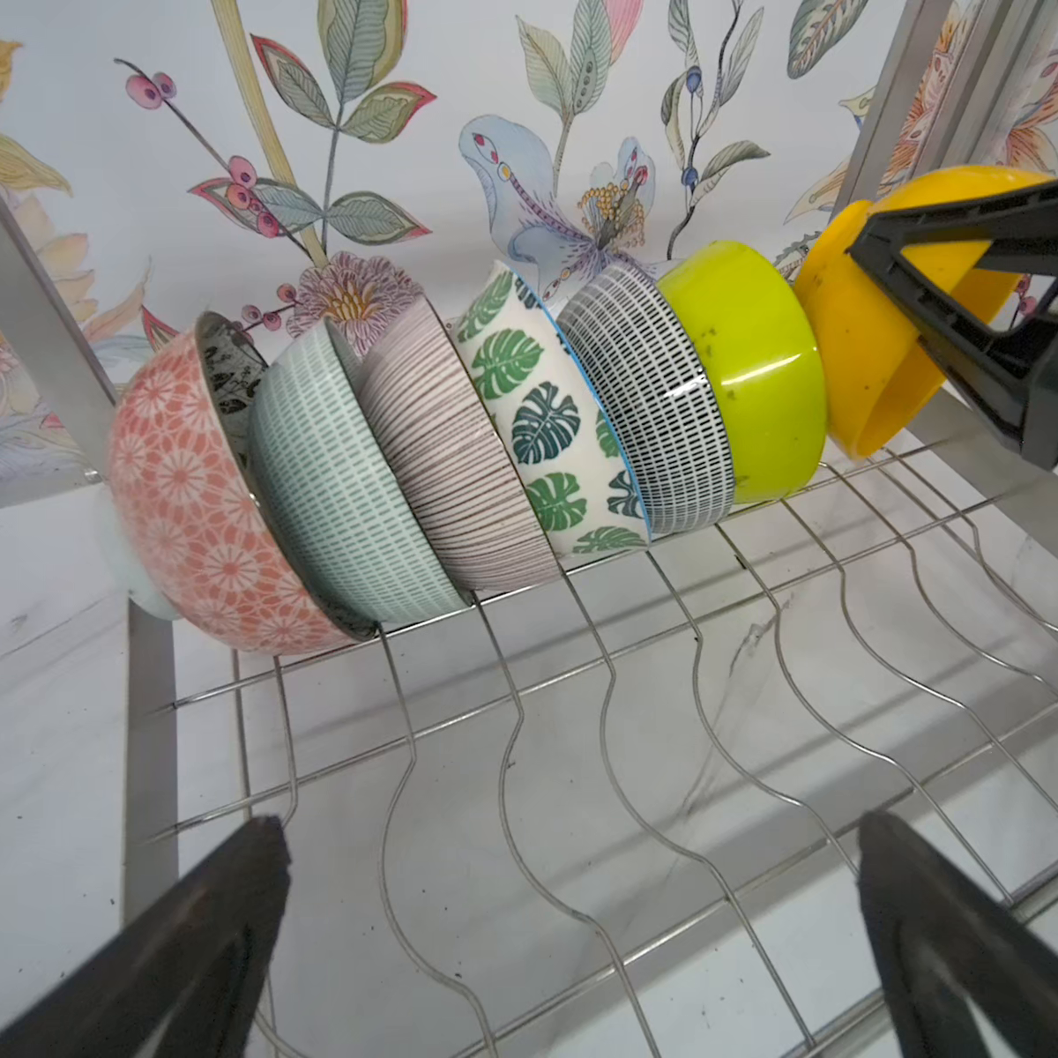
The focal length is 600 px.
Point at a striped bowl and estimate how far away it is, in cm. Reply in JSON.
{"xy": [426, 416], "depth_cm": 18.6}
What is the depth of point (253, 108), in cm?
30.0
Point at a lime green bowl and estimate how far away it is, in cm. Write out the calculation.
Location: (732, 299)
Opposite edges: (712, 243), (799, 486)
Apparent size = sqrt((799 - 712)^2 + (486 - 243)^2) = 258 px
True size ≈ 10.1 cm
Distance = focal length * true size / apparent size = 600 * 10.1 / 258 = 23.5 cm
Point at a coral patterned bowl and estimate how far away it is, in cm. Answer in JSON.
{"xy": [203, 541], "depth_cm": 15.9}
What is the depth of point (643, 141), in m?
0.399
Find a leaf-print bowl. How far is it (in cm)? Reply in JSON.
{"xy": [525, 372], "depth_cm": 19.3}
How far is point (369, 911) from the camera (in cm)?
20.5
